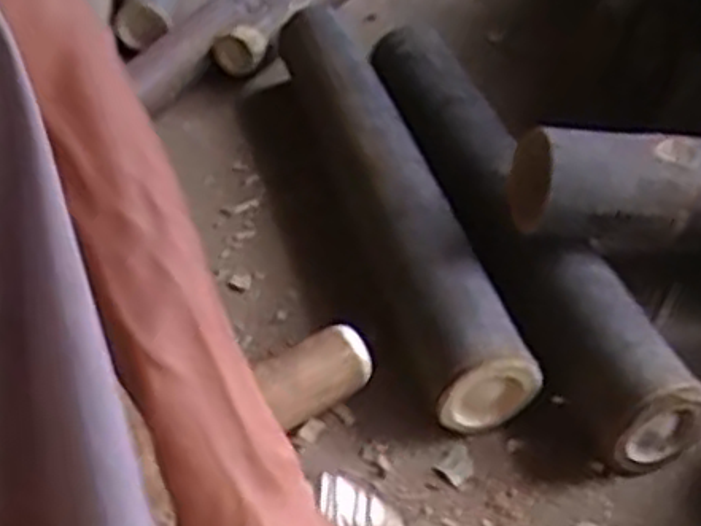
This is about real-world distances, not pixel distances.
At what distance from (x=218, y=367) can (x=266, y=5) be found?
0.757m

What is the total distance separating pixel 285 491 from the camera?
37.1cm

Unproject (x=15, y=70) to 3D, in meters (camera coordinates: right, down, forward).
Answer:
(-0.090, -0.052, 0.266)

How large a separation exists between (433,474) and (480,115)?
34.6cm

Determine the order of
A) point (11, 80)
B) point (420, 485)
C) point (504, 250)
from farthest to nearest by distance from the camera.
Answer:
1. point (504, 250)
2. point (420, 485)
3. point (11, 80)

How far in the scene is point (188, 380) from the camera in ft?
1.186

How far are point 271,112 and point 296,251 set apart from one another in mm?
197

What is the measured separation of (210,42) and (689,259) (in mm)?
569

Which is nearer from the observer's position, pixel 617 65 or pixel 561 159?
pixel 561 159

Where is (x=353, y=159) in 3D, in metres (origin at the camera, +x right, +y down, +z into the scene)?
(0.003, -0.089, 0.840)

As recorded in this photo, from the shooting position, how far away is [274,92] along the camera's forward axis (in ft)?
3.230

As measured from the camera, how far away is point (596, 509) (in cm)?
63.5

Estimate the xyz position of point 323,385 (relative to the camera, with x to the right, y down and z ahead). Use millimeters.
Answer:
(-19, 85, 672)

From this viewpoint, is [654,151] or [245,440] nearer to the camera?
[245,440]

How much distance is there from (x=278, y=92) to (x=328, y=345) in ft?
1.242

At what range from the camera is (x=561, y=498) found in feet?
2.109

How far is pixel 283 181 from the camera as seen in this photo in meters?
0.896

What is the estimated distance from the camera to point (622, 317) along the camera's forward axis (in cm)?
67.4

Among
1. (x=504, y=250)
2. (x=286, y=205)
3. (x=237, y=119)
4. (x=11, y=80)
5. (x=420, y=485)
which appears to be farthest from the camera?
(x=237, y=119)

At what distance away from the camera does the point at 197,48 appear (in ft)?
3.470

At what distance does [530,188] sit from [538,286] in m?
0.081

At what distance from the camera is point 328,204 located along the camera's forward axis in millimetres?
837

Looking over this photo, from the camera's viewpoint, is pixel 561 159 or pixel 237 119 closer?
pixel 561 159
